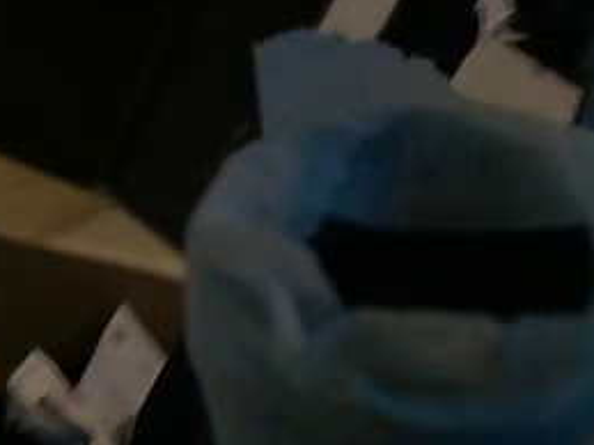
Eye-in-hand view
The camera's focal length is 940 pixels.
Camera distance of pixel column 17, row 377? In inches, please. roughly 33.9 inches
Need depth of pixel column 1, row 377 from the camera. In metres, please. roughly 0.916 metres
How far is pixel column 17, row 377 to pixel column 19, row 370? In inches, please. roughly 0.3 inches
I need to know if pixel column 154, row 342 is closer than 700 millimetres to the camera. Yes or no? no
